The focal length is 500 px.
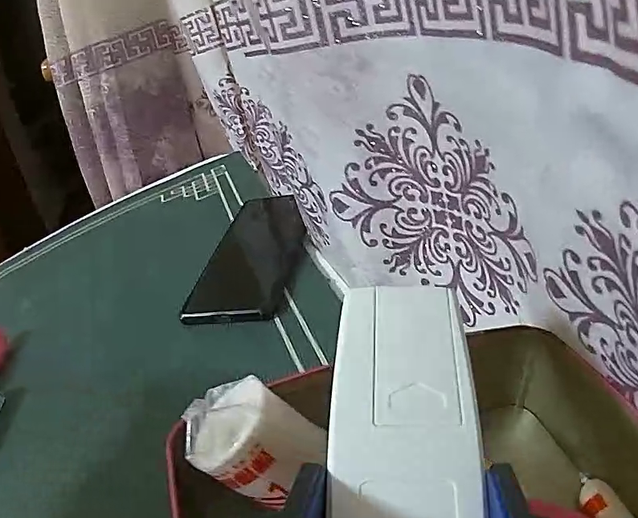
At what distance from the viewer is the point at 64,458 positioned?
0.273 metres

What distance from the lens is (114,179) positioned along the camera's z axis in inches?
29.14

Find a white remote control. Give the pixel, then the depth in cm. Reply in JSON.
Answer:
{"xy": [406, 462], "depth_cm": 10.7}

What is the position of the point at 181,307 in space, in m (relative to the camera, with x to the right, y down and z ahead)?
(-0.108, 0.034, 0.377)

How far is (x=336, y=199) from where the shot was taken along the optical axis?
0.960 feet

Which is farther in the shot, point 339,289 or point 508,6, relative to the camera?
point 339,289

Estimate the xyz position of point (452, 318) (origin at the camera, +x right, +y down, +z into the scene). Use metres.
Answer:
(0.039, 0.017, 0.139)

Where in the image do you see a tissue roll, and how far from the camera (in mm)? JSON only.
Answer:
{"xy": [245, 438], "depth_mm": 151}

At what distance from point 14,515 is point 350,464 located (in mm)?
271

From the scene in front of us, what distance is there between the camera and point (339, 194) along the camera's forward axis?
0.289 m

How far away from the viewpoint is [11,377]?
0.365 metres

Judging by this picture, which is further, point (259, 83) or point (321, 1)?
point (259, 83)

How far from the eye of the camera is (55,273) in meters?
0.496

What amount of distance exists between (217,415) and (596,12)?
17.0 cm

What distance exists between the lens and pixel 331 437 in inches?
4.51

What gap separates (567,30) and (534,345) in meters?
0.147

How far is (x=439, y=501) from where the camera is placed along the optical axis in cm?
9.8

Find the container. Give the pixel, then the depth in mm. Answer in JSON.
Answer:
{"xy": [527, 381], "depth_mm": 221}

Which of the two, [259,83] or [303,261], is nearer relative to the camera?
[259,83]

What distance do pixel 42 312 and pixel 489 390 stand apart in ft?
1.373
